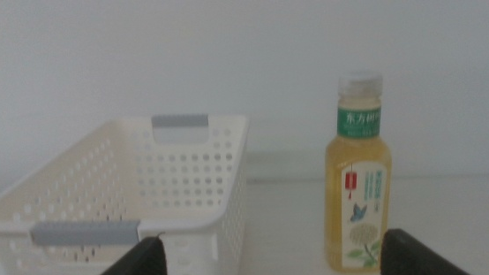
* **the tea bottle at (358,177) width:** 6.1 cm
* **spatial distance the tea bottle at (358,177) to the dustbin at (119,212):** 31.7 cm
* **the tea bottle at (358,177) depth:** 37.6 cm
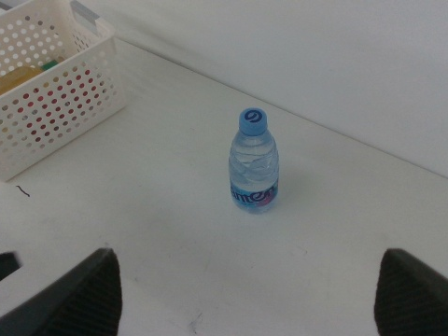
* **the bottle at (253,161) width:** 6.0 cm
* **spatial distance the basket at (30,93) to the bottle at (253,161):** 31.7 cm
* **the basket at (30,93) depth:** 57.0 cm
